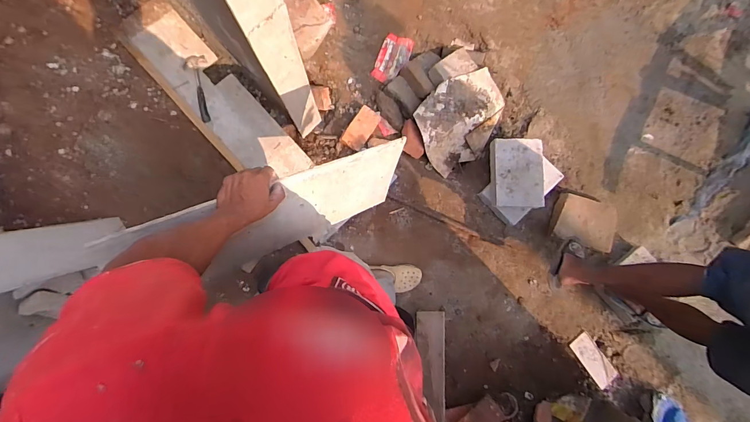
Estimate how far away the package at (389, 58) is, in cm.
163.8
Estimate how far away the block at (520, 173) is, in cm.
150.6
